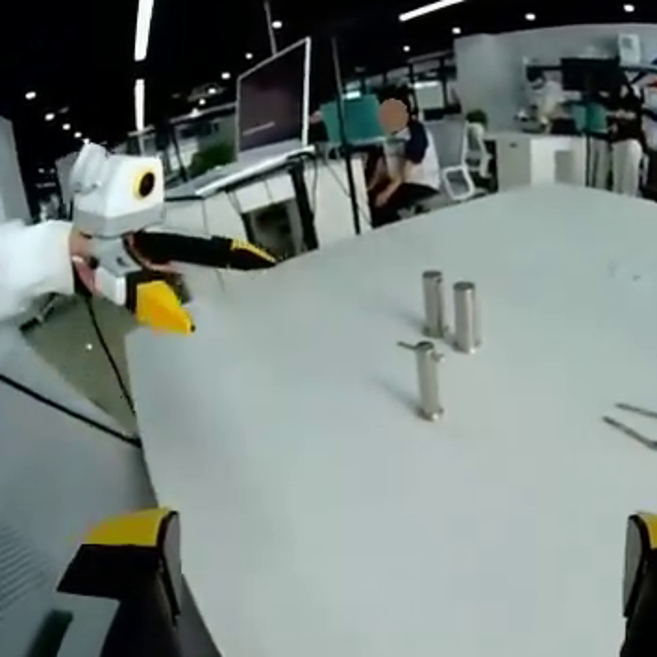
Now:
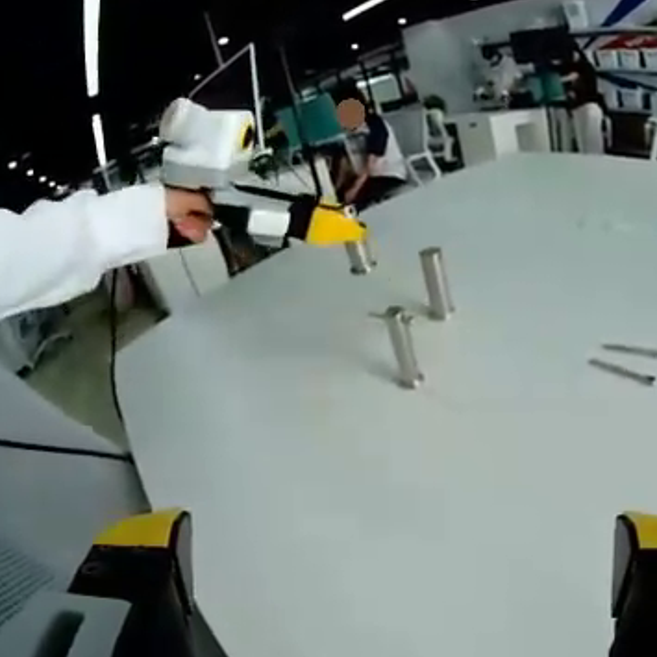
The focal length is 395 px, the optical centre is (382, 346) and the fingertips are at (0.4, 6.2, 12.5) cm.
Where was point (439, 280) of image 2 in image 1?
[469, 315]
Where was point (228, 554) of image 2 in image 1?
[234, 560]
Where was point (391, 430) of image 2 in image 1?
[407, 460]
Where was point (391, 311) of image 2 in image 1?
[422, 345]
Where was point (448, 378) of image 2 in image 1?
[467, 415]
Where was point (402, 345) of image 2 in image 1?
[427, 378]
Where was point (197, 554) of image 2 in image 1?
[184, 554]
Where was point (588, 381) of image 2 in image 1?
[599, 438]
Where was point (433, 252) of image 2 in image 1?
[467, 287]
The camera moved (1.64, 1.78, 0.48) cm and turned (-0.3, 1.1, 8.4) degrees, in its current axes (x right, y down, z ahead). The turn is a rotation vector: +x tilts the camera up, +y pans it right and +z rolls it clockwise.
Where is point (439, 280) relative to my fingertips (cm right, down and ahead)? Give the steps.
Same point in image 1: (469, 315)
Lens distortion: small
Corrected for the turn = (469, 315) rotated by (0.3, -1.1, -8.4) degrees = (456, 301)
Disparity in y = 301 − 280 = 21 px
Pixels from centre = 301 − 346 = -45 px
Depth = (focal length × move down − pixels from centre × move ahead) / disparity = (395 × 1.78 − (-45) × 0.48) / 21 = (703.1 − (-21.6)) / 21 = 724.7 / 21 = 34.5 cm
Right of the camera ≈ 5.1 cm
Down from the camera ≈ -5.9 cm
From the fingertips = (right, down, depth) − fingertips = (5.1, -5.9, 34.5) − (0.4, 6.2, 12.5) = (4.7, -12.1, 22.0) cm
Would the fingertips close on that exact spot? no
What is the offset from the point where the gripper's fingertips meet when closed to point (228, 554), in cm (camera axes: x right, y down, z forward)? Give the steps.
Same point in image 1: (234, 560)
Lens distortion: too large to triangulate
Depth ≈ 20.0 cm
Right of the camera ≈ -9.2 cm
Down from the camera ≈ 12.5 cm
From the fingertips = (right, down, depth) − fingertips = (-9.2, 12.5, 20.0) − (0.4, 6.2, 12.5) = (-9.6, 6.3, 7.5) cm
Would the fingertips close on that exact spot? no
